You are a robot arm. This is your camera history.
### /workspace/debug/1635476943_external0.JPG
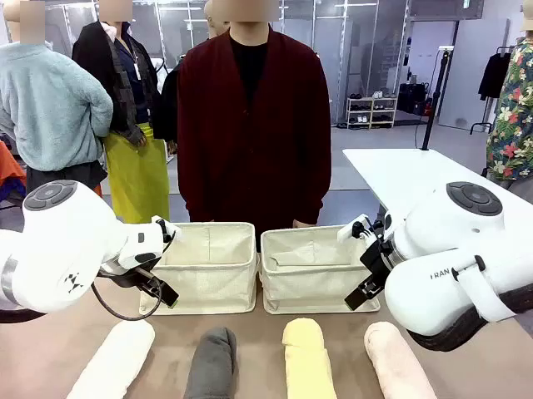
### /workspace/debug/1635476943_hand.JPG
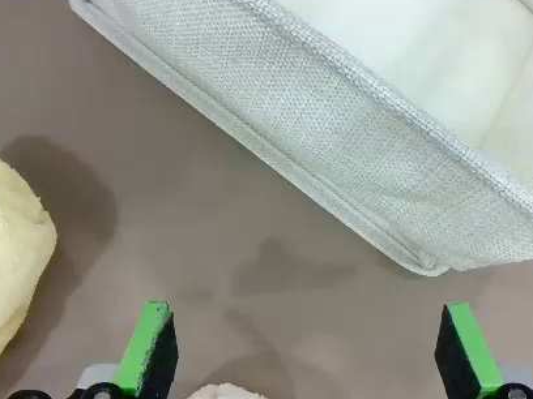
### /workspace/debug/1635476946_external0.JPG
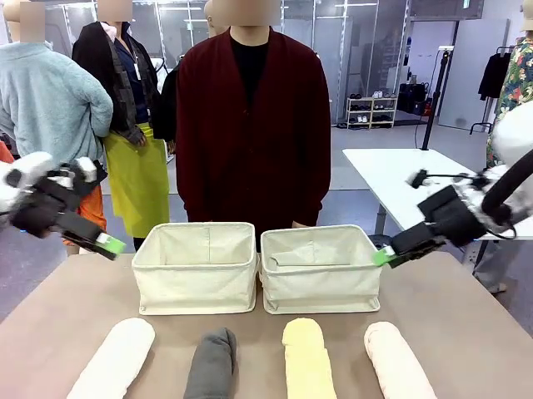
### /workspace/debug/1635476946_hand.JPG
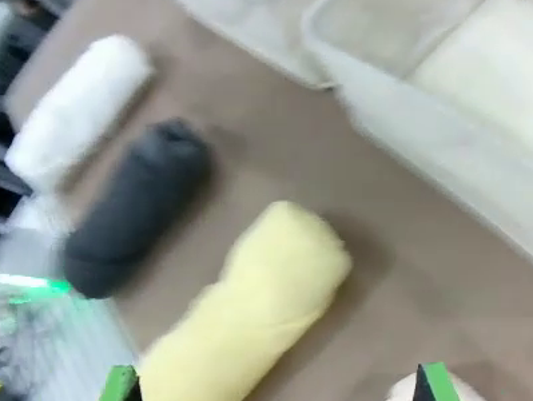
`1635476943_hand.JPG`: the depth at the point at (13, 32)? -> 9.6 inches
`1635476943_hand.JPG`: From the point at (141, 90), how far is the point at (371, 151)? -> 5.6 inches
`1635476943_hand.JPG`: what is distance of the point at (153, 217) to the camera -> 9.6 inches
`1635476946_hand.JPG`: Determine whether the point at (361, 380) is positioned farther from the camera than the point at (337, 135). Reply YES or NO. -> NO
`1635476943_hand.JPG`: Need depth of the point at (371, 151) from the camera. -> 6.3 inches
